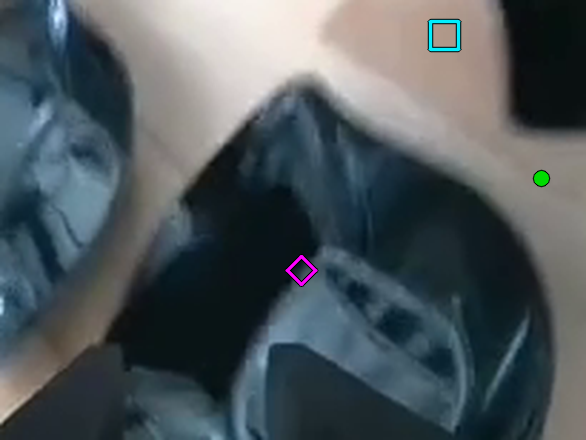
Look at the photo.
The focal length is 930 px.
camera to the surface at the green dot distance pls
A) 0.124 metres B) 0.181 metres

B) 0.181 metres

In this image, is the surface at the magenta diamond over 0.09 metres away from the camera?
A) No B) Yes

B) Yes

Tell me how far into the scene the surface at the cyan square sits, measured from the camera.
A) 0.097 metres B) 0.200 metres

B) 0.200 metres

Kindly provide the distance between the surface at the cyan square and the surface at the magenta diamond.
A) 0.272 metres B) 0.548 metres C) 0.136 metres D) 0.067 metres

D) 0.067 metres

